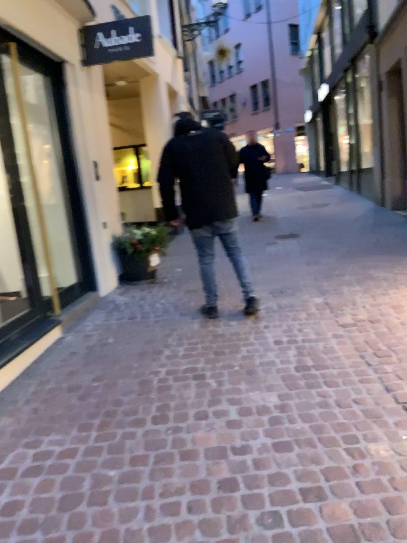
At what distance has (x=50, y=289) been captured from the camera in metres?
3.82

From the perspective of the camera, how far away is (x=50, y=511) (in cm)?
178

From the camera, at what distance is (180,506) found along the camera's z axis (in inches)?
69.1

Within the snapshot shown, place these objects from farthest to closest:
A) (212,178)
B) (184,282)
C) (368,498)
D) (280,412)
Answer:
(184,282) → (212,178) → (280,412) → (368,498)

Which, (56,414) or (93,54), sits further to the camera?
(93,54)

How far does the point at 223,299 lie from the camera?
14.0 ft

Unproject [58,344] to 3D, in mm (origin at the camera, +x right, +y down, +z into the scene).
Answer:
(-1091, 551, 3463)

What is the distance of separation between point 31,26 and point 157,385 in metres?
2.95

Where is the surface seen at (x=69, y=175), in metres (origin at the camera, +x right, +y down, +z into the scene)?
(-1.32, -0.94, 4.52)

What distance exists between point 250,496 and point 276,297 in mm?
2523

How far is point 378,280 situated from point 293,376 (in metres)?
2.08

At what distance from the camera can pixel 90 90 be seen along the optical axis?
4.74m

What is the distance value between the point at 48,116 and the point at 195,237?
197 centimetres

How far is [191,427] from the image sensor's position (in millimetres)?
2265

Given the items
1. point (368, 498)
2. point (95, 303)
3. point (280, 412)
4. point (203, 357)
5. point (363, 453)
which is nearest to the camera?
point (368, 498)

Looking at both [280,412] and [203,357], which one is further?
[203,357]

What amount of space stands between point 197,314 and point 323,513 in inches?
92.8

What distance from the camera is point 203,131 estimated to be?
140 inches

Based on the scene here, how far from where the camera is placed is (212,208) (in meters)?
3.50

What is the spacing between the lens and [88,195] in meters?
4.64

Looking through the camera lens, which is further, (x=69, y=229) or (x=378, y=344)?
(x=69, y=229)

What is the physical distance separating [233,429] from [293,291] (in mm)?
2274

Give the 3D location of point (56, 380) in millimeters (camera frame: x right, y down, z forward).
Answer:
(-914, 681, 2861)
